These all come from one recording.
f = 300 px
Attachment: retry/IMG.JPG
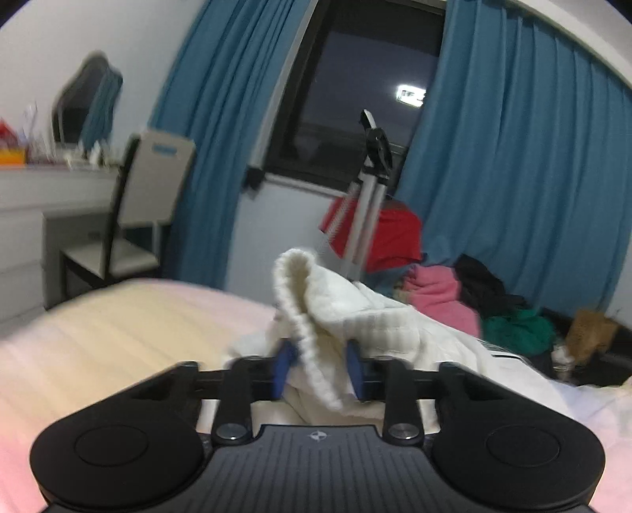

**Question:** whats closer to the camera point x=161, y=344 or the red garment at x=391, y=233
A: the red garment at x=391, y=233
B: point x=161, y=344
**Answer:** B

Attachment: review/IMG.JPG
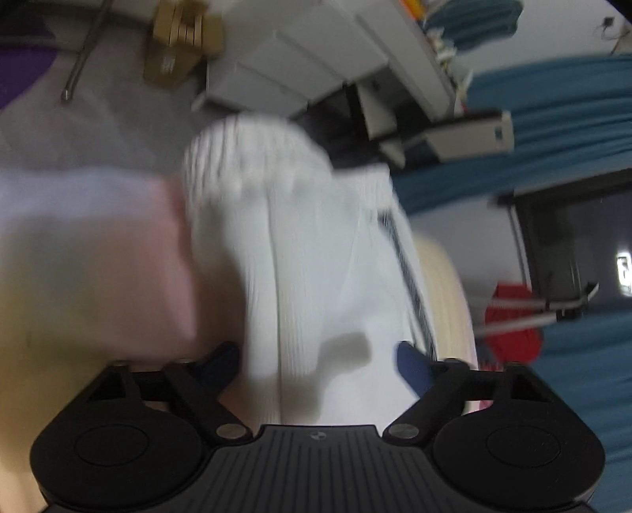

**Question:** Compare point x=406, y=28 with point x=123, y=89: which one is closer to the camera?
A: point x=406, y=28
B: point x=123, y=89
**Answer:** A

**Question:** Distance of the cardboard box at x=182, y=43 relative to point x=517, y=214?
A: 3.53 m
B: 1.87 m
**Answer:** B

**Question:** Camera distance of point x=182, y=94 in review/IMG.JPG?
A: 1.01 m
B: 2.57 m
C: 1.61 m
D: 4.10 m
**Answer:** A

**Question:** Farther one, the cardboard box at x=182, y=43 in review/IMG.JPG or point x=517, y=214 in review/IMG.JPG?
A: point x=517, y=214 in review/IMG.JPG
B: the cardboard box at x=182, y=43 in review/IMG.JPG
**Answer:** A

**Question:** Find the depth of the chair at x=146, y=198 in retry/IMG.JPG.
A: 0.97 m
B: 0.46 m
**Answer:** A

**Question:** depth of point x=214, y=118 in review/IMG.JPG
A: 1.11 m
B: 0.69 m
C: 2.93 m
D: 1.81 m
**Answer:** A

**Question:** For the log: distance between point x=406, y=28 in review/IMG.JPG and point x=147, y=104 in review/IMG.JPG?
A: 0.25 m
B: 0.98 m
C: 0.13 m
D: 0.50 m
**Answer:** B

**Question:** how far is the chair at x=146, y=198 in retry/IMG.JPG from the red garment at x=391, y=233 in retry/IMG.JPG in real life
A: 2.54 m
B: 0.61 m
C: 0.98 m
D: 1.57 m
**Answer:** C

